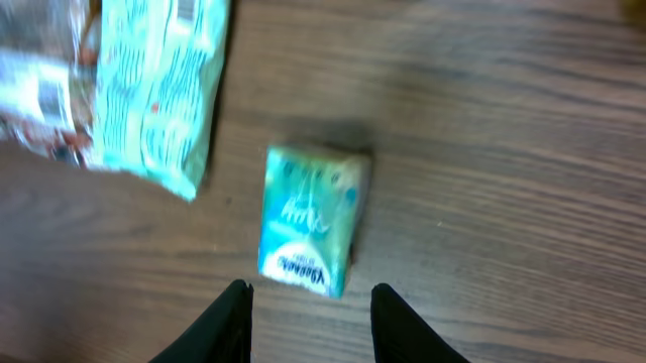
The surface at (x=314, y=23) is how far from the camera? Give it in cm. Around 16.8 centimetres.
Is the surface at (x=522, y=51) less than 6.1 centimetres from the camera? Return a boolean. false
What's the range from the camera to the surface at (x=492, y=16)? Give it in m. The depth is 0.147 metres.
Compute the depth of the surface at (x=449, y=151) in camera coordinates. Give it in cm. 16.5 centimetres from the camera.
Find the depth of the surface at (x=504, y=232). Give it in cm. Around 16.7 centimetres.
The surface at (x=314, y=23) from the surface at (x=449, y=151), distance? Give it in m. That's roughly 0.096 metres.
